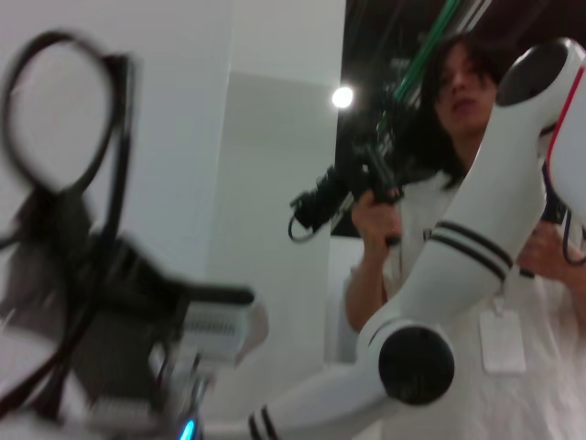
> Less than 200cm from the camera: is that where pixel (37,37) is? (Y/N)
Y
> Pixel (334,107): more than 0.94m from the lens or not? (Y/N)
Y
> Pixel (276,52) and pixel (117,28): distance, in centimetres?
130.9cm
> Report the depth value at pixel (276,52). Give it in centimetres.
217.7cm
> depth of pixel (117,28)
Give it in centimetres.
93.6cm
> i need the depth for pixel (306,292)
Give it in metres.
1.795m
